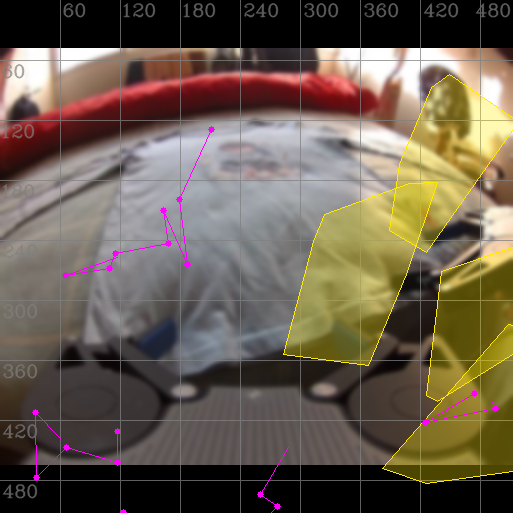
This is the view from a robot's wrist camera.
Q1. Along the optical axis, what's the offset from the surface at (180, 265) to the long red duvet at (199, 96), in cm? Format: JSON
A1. {"value_cm": 46.5}

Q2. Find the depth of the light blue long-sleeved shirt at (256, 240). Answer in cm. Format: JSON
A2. {"value_cm": 20.2}

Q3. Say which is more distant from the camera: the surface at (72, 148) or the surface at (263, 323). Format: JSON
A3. {"value": "surface at (72, 148)"}

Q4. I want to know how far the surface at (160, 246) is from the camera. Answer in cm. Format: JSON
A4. {"value_cm": 19.3}

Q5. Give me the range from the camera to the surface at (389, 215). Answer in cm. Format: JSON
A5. {"value_cm": 24.6}

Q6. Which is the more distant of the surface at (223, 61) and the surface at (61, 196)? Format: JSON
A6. {"value": "surface at (223, 61)"}

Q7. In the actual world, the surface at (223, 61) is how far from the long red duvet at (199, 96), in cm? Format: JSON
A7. {"value_cm": 144.1}

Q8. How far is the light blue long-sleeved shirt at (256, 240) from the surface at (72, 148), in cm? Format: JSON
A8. {"value_cm": 79.5}

